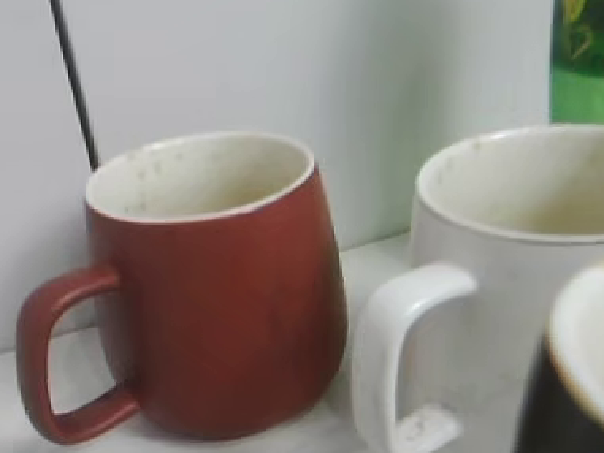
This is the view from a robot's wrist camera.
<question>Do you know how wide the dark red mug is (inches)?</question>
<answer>around 4.0 inches</answer>
